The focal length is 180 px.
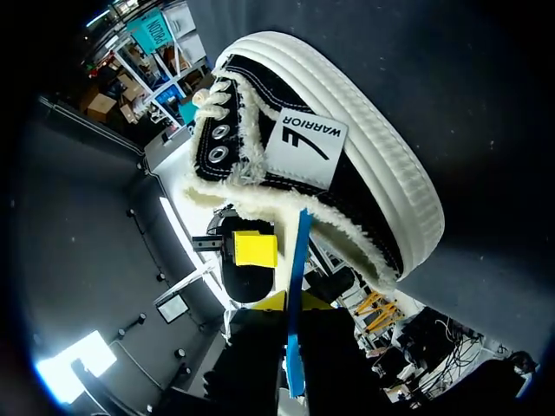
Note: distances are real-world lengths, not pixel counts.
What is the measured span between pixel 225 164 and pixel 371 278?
107 millimetres

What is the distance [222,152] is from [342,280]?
269.4cm

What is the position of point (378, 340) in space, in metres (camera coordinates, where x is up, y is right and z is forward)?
(-2.113, 1.578, 2.438)

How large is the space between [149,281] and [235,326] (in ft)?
10.258

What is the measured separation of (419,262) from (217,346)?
3418mm

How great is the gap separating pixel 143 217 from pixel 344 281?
11.710ft

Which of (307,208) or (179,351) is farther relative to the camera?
(179,351)

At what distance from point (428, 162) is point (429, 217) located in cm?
2.9

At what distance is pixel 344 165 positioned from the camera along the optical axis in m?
0.081

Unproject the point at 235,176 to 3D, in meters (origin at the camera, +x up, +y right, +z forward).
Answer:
(0.021, -0.025, 0.082)

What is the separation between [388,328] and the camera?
2438mm

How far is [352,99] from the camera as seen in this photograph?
7.8 cm

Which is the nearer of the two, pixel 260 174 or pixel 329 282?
pixel 260 174

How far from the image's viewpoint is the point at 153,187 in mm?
2631

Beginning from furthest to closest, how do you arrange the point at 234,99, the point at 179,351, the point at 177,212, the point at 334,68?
the point at 177,212 → the point at 179,351 → the point at 234,99 → the point at 334,68

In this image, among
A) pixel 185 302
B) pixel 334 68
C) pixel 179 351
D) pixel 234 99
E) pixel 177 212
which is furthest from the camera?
pixel 177 212

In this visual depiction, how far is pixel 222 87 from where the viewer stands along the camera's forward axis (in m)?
0.105

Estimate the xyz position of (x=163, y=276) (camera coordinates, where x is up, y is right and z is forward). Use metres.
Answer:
(-0.939, -2.137, 2.462)

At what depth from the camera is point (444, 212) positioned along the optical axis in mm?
75

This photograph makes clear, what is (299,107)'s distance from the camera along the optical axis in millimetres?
85

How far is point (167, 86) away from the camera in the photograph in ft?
5.140

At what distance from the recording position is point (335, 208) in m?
0.079

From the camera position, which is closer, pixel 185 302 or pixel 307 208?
pixel 307 208
